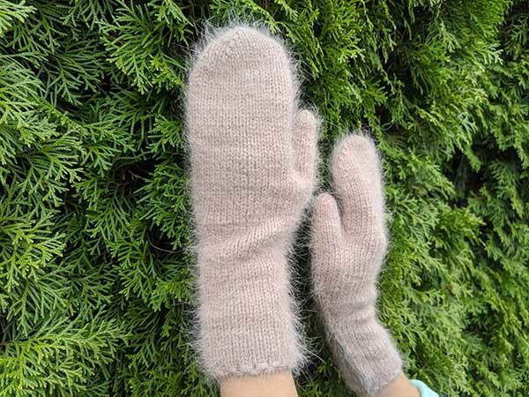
the beige knitted mitten near (248,199) end-to-end length: 28.5 centimetres
the beige knitted mitten near (248,199) width, estimated: 9.6 centimetres
